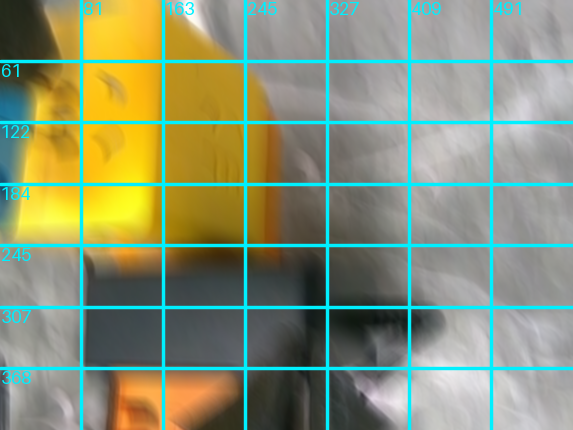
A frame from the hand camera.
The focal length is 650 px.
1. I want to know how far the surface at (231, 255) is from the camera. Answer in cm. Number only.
20.0
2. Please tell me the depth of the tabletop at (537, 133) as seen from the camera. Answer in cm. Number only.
21.2
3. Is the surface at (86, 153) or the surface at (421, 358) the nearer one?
surface at (86, 153)
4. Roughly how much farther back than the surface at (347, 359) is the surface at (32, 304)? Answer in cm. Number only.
11.3
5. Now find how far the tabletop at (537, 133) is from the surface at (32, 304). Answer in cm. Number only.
21.7
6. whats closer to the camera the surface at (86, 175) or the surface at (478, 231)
surface at (86, 175)
